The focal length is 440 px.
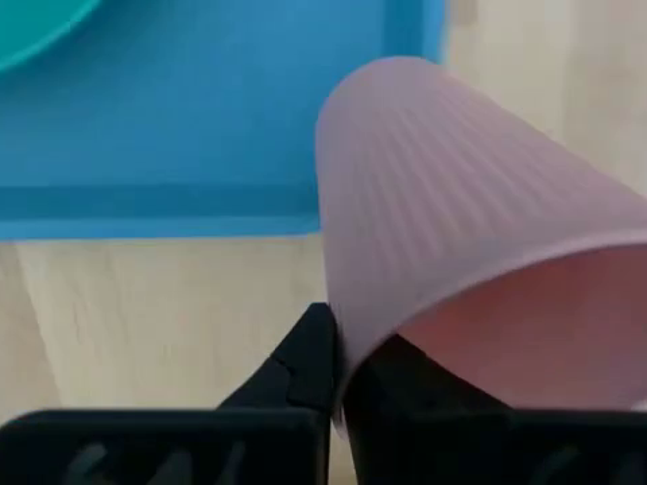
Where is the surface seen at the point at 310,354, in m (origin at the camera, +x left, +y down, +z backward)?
(0.002, 0.019, -0.075)

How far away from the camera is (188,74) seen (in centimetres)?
19.8

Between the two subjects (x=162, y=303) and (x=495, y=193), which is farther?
(x=162, y=303)

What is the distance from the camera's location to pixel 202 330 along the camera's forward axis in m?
0.24

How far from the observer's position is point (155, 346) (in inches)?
9.50

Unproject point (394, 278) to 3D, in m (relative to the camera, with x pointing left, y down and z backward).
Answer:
(-0.013, 0.007, -0.084)

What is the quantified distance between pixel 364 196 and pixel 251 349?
0.17 m

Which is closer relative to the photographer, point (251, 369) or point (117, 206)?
point (117, 206)

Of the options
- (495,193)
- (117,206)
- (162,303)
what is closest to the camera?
(495,193)

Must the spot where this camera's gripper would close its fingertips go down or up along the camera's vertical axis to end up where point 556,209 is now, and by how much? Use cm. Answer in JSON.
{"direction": "up", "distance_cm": 2.5}

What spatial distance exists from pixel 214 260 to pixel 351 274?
150mm

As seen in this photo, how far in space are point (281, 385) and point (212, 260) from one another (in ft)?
0.57

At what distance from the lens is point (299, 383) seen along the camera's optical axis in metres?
0.07

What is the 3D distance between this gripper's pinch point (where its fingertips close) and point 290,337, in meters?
0.03

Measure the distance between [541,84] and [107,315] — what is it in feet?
0.84

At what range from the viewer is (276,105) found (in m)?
0.21

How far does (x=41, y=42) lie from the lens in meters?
0.17

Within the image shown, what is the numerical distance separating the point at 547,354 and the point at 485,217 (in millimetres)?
57

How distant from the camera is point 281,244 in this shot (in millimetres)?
232

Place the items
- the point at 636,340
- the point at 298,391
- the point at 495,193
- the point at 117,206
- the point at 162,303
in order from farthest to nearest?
the point at 162,303 > the point at 117,206 > the point at 636,340 > the point at 495,193 > the point at 298,391

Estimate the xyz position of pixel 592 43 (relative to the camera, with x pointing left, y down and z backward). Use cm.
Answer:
(-13.0, -9.7, -22.3)

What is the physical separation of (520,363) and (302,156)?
0.14 meters

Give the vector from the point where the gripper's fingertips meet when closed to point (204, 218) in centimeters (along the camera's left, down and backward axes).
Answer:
(5.8, -3.0, -9.1)

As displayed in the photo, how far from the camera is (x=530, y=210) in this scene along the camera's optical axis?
8.6cm

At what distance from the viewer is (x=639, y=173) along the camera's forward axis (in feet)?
0.81

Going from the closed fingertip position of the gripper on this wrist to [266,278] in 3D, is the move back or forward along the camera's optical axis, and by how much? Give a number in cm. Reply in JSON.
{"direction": "forward", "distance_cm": 12.8}
